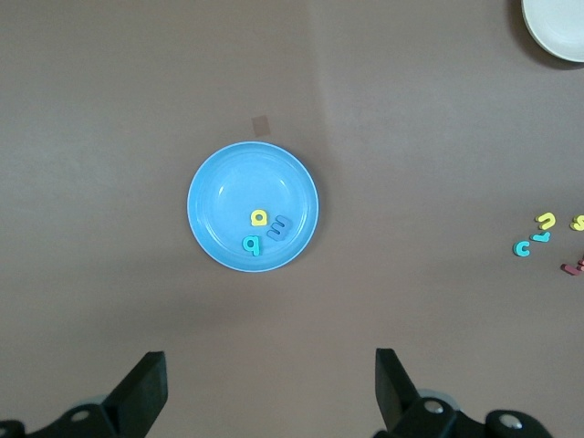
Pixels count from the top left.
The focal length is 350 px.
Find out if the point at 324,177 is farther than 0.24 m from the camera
Yes
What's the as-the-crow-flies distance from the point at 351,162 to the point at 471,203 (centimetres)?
Approx. 20.2 cm
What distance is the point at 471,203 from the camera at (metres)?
Approx. 0.558 m
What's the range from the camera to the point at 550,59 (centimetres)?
Approx. 53.1 cm
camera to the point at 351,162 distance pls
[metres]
Approx. 0.550 m
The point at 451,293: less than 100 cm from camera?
Yes
